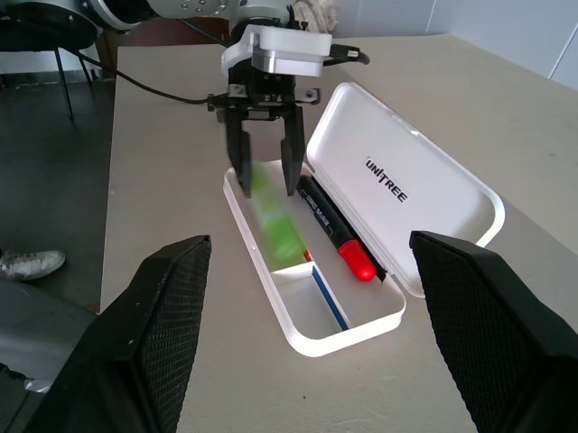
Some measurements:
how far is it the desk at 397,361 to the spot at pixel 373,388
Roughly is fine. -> approx. 26 millimeters
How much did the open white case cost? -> I can't tell the case's price from the photo.
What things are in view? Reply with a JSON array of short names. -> ["open white case", "marker", "blurry green object", "robot gripper", "table", "black gripper fingers", "shoe", "cable", "floor"]
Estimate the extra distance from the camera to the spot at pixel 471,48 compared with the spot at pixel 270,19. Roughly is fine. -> approx. 494 millimeters
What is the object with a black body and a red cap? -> A marker pen
